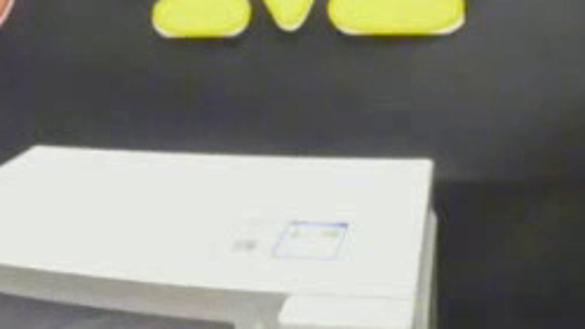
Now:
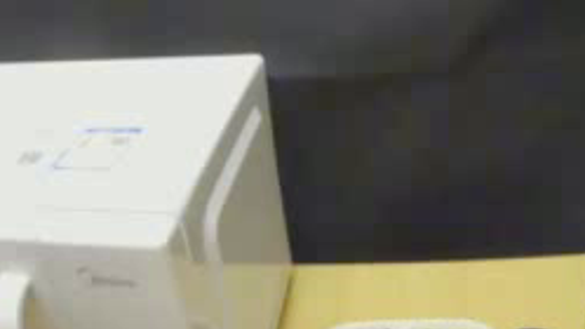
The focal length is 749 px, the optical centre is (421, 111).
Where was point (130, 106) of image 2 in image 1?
[327, 203]
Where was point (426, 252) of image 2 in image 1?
out of view
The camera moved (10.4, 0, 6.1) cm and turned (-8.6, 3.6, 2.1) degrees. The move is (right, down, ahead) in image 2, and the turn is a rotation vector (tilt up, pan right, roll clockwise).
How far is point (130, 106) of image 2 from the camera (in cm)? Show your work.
Same point in image 1: (327, 203)
Lens distortion: too large to triangulate
Depth ≈ 55.1 cm
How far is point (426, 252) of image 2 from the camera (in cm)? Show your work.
Same point in image 1: out of view, so can't triangulate
Depth ≈ 87.6 cm
